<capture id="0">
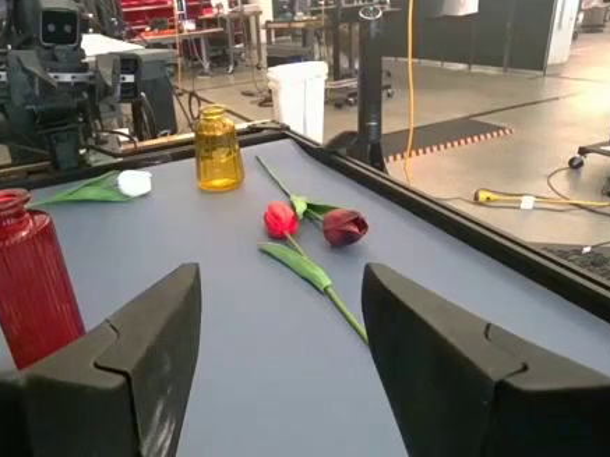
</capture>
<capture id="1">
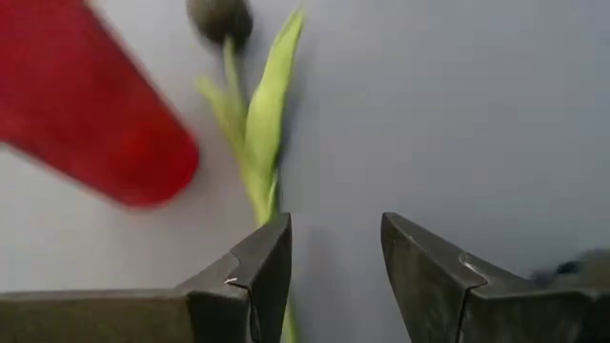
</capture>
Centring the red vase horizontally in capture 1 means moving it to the right.
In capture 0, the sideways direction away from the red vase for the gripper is right.
